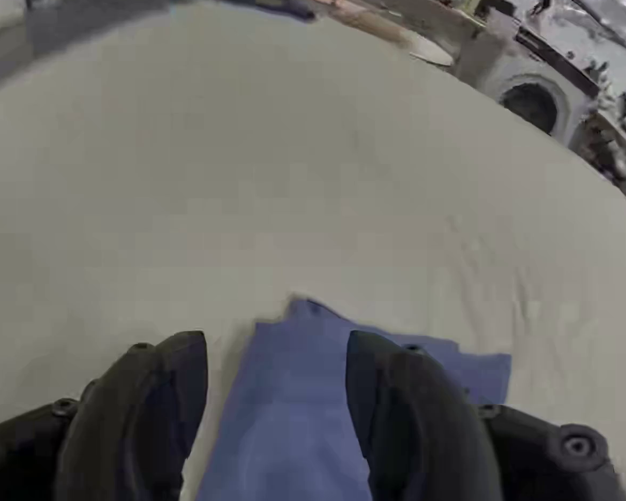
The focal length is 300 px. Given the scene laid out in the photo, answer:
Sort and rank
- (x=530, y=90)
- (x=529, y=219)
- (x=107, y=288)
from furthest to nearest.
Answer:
(x=530, y=90) > (x=529, y=219) > (x=107, y=288)

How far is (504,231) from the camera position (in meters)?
0.381

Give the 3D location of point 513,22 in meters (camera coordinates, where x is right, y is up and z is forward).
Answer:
(0.988, 0.979, 0.948)

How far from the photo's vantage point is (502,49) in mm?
1042

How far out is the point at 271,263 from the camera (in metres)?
0.267

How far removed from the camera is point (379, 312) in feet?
0.893

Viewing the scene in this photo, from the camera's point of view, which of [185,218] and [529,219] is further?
[529,219]

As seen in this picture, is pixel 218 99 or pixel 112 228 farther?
pixel 218 99

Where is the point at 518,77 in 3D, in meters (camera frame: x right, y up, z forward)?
(1.016, 0.755, 1.094)

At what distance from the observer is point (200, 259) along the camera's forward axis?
25.0 centimetres

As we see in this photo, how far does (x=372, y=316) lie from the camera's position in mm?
269

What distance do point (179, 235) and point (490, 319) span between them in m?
0.327

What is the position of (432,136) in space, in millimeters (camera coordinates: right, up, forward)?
(204, 179, 460)

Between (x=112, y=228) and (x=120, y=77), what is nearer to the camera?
(x=112, y=228)

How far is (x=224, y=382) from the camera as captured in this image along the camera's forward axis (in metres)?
0.209

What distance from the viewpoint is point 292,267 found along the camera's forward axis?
27.1cm

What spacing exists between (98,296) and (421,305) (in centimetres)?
28.7

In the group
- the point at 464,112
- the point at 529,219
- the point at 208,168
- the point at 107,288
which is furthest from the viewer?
the point at 464,112

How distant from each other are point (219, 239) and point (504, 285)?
1.069ft

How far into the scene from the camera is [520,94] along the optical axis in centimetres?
115.9

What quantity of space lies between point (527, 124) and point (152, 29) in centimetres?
101.8

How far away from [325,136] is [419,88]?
0.350 meters

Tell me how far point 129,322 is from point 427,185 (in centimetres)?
36.8
